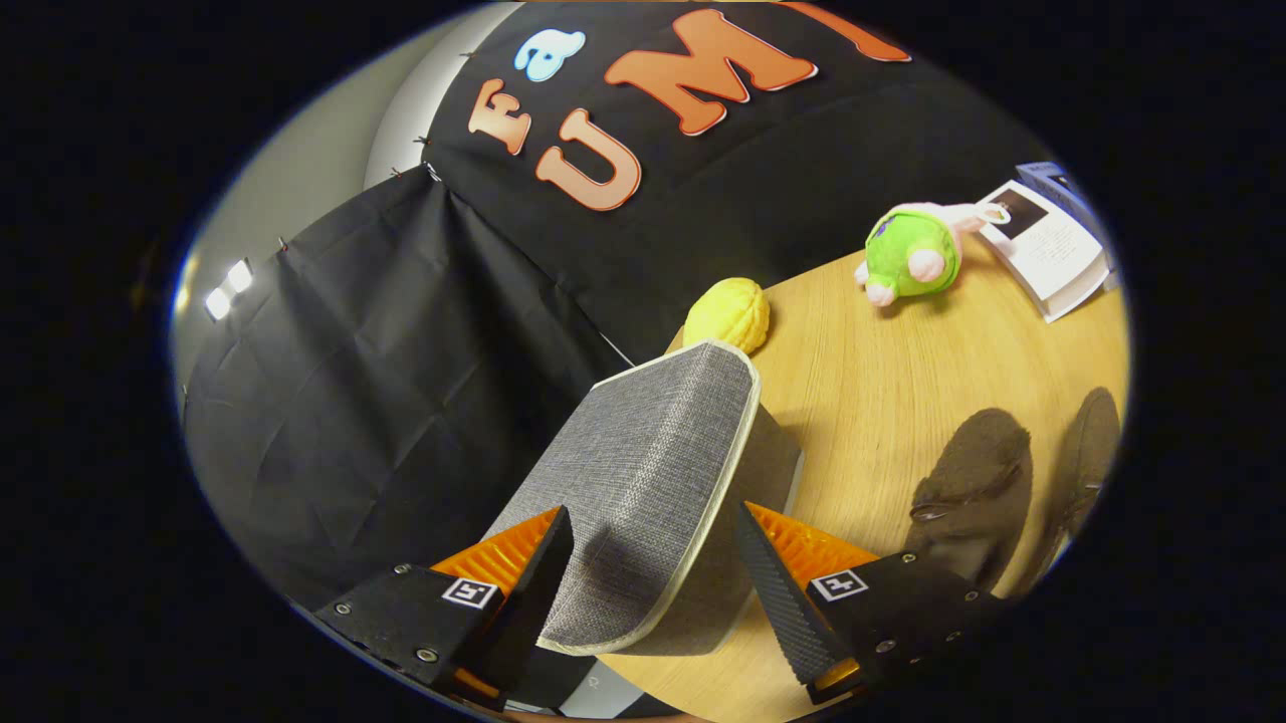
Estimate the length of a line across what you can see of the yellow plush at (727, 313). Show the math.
Real size ≈ 13.0 cm
Edges: (691, 309), (769, 319)
Size in the image = √((769 − 691)² + (319 − 309)²) = 79 px
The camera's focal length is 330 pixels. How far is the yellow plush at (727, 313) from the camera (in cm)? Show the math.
Distance = focal length × real size / size in the image = 330 × 13.0 / 79 = 54.3 cm
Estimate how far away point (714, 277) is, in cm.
80.6
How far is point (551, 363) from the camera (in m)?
1.015
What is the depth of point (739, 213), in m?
0.629
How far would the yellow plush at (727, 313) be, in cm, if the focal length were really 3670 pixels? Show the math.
Distance = focal length × real size / size in the image = 3670 × 13.0 / 79 = 603.9 cm
